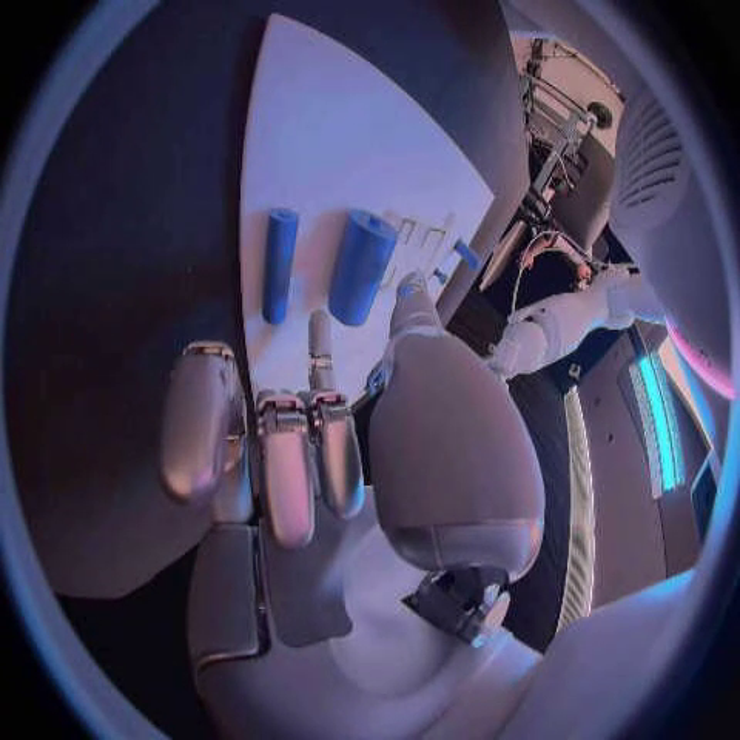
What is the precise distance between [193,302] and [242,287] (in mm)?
27

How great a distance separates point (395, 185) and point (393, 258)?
0.05 meters

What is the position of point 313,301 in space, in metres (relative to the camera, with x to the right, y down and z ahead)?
(-0.038, -0.040, 0.150)

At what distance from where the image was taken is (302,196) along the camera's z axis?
90 mm

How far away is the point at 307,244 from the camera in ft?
0.37

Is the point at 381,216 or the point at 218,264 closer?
the point at 218,264

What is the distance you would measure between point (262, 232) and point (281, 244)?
16 millimetres

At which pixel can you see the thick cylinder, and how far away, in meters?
(363,267), 0.123 meters

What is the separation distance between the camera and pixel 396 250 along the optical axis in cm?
16.2

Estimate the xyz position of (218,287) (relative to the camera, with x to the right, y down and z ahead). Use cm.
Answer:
(-7.5, -3.3, 8.8)

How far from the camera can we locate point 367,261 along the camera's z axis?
0.396 feet

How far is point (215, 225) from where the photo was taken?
69 millimetres

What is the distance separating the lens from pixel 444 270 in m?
0.31

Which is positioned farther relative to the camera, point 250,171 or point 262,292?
point 262,292

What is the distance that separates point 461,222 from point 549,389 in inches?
102.78

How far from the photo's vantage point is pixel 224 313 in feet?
0.33

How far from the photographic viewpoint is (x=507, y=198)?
350 millimetres

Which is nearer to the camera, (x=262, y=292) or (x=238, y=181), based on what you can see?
(x=238, y=181)
